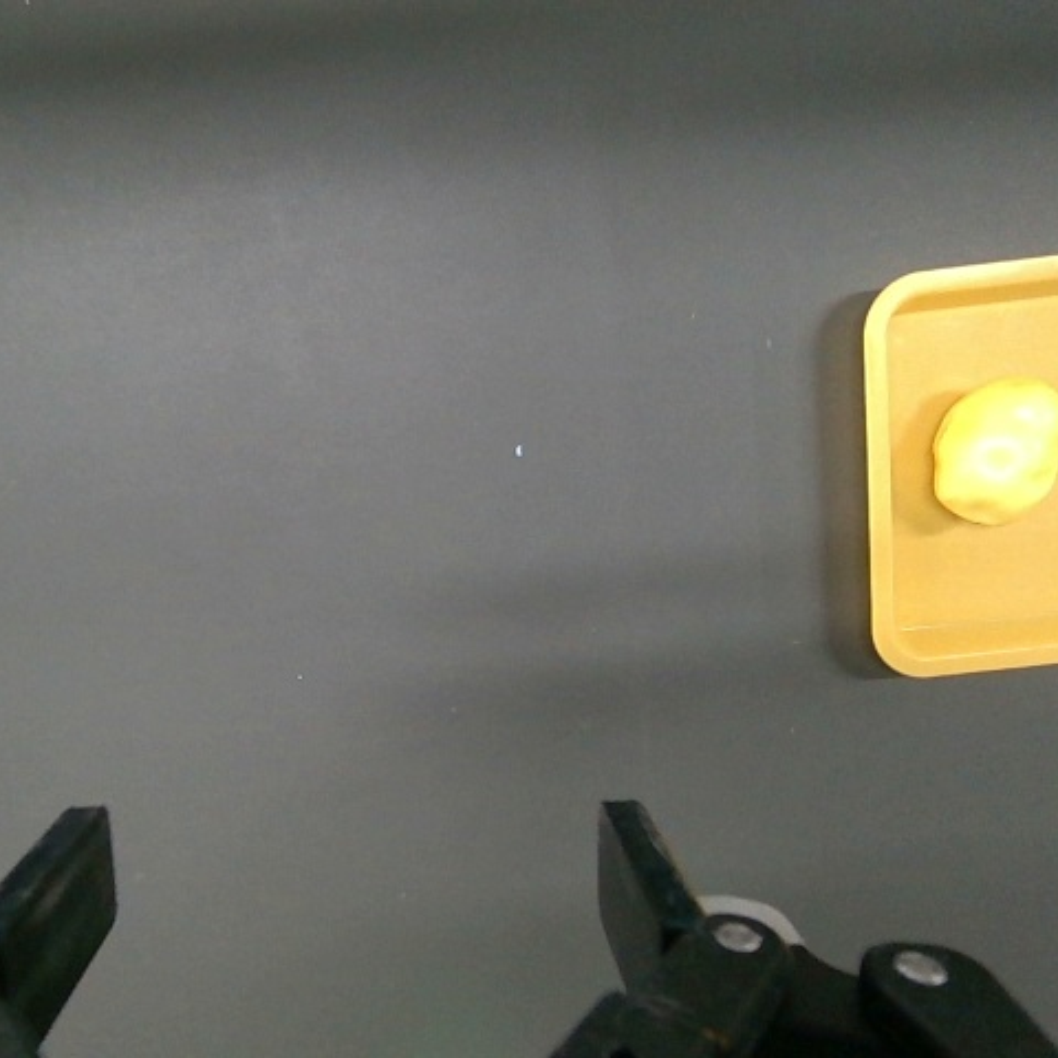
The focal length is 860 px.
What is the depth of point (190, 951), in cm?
64.7
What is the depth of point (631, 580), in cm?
59.1
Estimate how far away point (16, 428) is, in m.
0.579
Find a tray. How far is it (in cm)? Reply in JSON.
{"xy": [966, 596], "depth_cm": 58.5}
